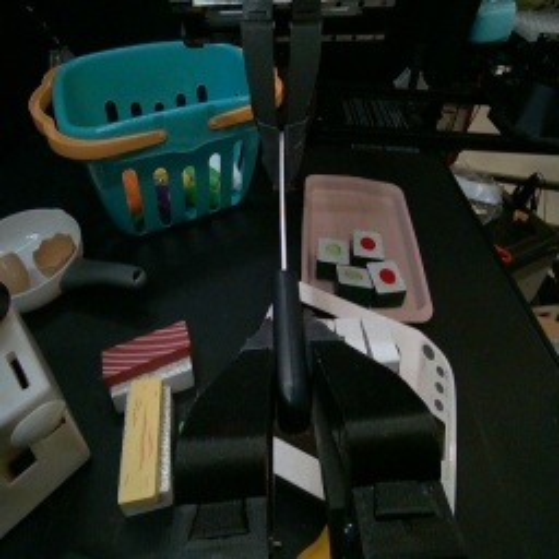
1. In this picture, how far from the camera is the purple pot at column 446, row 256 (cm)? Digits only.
Not in view.
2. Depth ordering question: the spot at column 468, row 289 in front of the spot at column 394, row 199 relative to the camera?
Yes.
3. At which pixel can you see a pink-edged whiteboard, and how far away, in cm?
Not in frame.
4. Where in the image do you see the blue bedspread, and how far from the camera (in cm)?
No blue bedspread in view.
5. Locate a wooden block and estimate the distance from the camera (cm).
column 149, row 439, 23.6 centimeters
